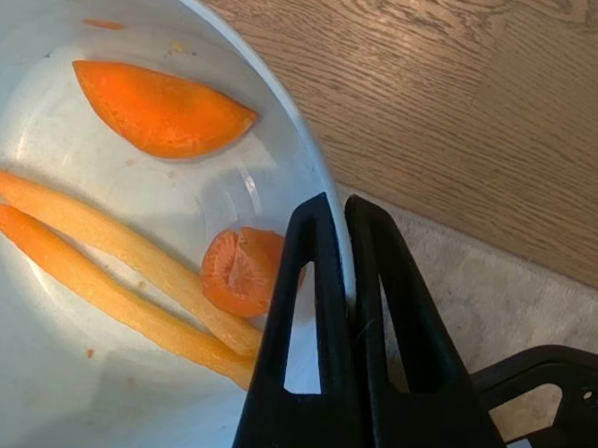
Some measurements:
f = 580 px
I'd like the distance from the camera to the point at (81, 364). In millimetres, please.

Around 163 mm

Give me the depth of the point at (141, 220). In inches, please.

Around 6.3 in

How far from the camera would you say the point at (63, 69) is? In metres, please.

Around 0.147 m

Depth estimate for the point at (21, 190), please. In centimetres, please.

Around 15.4 cm

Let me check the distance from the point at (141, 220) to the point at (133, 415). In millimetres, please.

Around 53 mm

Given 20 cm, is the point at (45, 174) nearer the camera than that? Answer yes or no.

Yes

